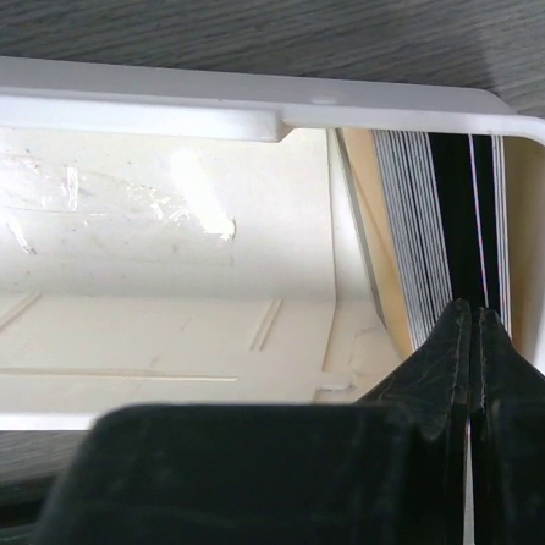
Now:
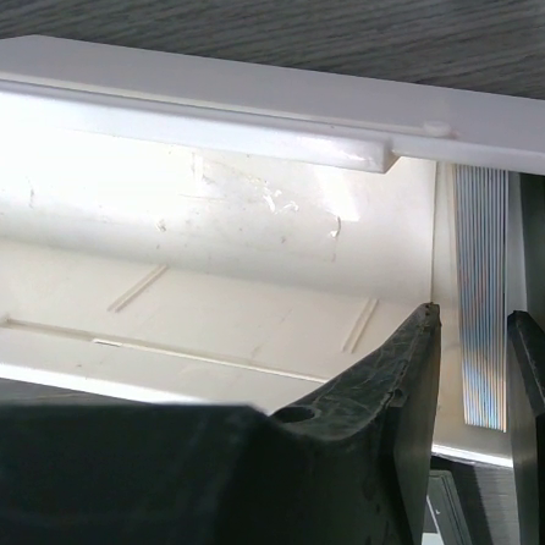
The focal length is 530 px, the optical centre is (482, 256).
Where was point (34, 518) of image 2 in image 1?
on the gripper
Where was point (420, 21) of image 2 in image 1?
[298, 17]
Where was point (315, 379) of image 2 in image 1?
[225, 379]
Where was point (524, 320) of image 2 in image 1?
moved
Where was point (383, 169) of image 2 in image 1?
[276, 137]
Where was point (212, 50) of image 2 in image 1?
[78, 55]
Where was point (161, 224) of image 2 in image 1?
[31, 247]
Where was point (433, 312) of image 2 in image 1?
moved
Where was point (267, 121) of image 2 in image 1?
[151, 100]
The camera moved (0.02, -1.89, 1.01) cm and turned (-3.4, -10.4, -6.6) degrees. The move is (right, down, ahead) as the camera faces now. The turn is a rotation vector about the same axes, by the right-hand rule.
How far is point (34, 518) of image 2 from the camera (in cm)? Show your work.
Match in image 1: it moves with the camera, so can't triangulate
Depth by eye: about 3.0 cm
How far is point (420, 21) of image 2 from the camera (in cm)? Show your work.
Match in image 1: (298, 17)
Lens distortion: small
Without the rotation = (298, 17) rotated by (3.4, 10.4, 6.6) degrees = (426, -25)
Shift in y = -25 - 21 = -46 px
Pixels from centre = -25 - 256 = -281 px
Depth = (focal length * move down - pixels from centre * move ahead) / shift = (530 * (-1.89) - (-281) * 1.01) / (-46) = (-1001.7 - (-283.81)) / (-46) = -717.89 / (-46) = 15.6 cm
